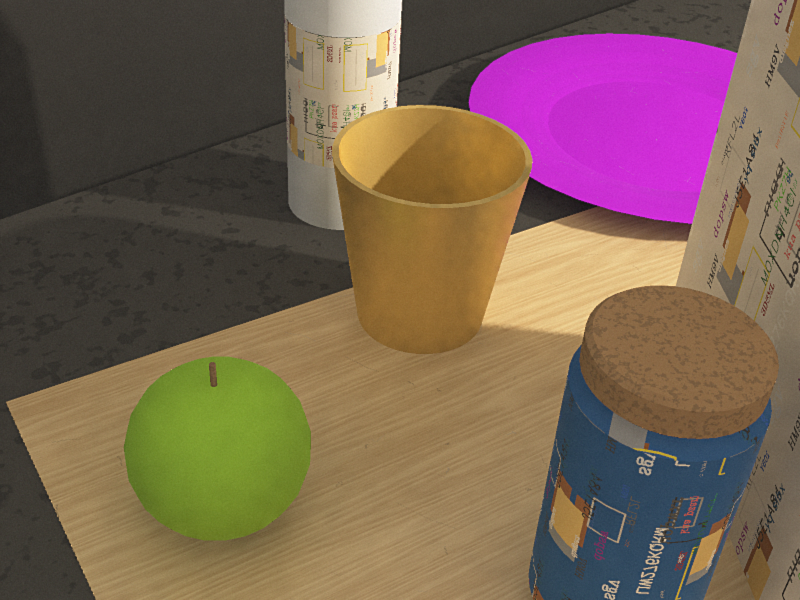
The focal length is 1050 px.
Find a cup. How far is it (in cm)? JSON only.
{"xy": [425, 247], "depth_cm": 45.6}
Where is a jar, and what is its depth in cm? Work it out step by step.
Position in the image: (652, 447)
Edge pixels: (556, 433), (751, 471)
Apparent span = √((751 − 556)² + (471 − 433)²) = 199 px
Physical span ≈ 6.2 cm
Distance from the camera = focal length × physical span ÷ apparent span = 1050 × 6.2 ÷ 199 = 32.7 cm
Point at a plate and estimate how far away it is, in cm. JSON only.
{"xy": [613, 116], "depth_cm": 69.9}
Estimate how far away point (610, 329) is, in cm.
32.5
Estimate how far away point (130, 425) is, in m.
0.393
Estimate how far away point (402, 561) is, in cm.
41.0
